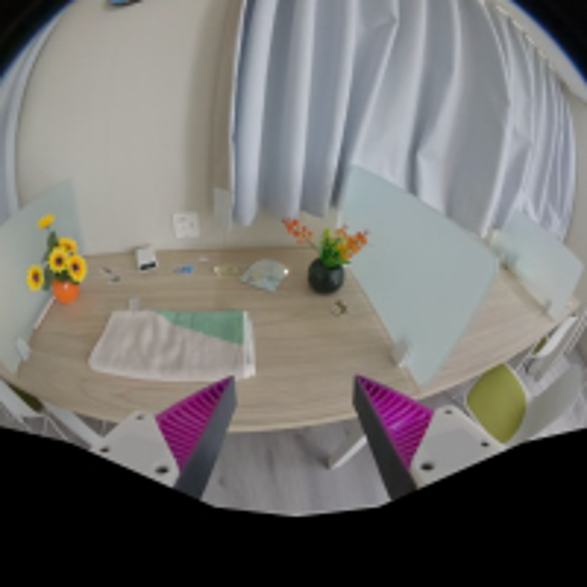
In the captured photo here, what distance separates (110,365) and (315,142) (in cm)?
75.9

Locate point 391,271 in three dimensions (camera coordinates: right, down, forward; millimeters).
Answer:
(232, -51, 575)

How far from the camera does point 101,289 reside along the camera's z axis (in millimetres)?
615

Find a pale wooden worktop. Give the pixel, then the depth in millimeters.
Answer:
(277, 353), 538 millimeters

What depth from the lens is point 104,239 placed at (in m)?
0.731

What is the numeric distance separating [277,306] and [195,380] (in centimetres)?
28.9

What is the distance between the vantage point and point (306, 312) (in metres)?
0.651

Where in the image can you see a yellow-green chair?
(500, 403)

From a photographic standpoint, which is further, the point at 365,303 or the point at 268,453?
the point at 268,453

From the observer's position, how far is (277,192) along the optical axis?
678mm

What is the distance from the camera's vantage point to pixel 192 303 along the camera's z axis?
627 millimetres

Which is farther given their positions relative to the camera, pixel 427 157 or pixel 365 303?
pixel 427 157

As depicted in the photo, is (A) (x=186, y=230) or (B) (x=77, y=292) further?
(A) (x=186, y=230)

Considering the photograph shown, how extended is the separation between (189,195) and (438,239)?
703 millimetres

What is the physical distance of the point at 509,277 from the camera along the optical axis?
3.274 feet

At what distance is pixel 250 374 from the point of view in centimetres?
47.4

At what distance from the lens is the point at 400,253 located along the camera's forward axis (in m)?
0.535

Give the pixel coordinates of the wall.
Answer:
(71, 118)

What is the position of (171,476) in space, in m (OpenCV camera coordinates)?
(-0.040, 0.061, 0.060)

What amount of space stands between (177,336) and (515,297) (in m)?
1.318
